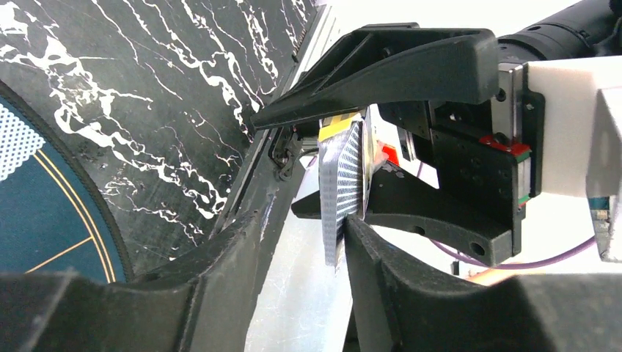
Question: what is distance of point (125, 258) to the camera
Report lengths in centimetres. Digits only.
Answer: 30.3

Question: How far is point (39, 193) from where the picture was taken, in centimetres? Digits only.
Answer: 24.1

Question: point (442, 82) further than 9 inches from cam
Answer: no

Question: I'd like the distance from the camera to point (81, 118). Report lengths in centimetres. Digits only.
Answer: 26.8

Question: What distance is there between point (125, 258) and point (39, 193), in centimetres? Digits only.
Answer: 9.5

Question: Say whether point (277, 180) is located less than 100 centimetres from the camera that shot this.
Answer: yes

